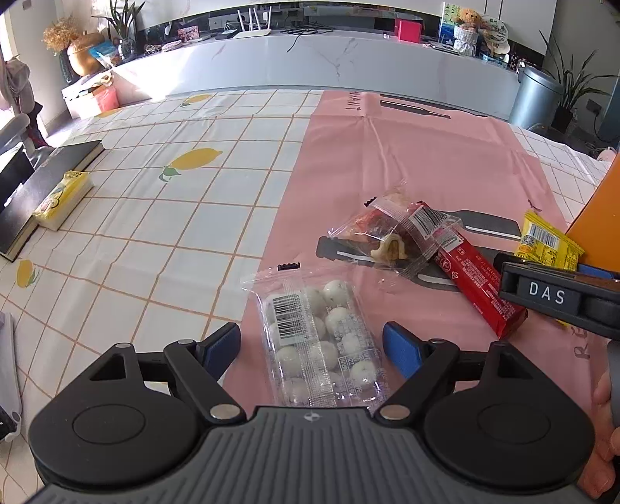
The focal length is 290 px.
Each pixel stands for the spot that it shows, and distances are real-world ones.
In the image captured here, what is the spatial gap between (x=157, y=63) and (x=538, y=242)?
1973 mm

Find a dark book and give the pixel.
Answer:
(43, 190)

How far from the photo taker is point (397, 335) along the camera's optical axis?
0.124 meters

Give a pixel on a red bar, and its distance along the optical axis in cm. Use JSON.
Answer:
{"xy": [477, 279], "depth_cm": 16.4}

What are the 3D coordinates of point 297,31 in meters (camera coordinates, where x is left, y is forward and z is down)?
(0.073, 1.209, -1.250)

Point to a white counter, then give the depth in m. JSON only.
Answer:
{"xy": [310, 62], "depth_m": 1.272}

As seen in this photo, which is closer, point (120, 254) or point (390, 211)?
point (390, 211)

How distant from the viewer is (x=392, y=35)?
1243mm

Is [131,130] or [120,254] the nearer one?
[120,254]

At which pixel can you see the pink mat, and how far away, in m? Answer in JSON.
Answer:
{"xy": [407, 155], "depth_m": 0.264}

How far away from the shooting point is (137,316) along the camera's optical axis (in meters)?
0.166

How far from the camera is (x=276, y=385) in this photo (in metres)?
0.137

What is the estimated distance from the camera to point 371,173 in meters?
0.247

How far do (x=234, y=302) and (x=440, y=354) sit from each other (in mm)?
126

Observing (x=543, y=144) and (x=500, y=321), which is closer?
(x=500, y=321)

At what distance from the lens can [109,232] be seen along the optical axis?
0.213 meters

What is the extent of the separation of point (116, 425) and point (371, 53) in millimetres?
1626

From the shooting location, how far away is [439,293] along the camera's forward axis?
6.83 inches

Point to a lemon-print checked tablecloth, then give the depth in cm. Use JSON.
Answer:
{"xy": [174, 202], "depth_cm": 23.0}

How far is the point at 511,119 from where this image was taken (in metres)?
1.187

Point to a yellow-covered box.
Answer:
(62,198)

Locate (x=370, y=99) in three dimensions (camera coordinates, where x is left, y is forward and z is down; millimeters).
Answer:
(-82, 347, -220)

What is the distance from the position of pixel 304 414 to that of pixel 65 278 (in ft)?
0.802
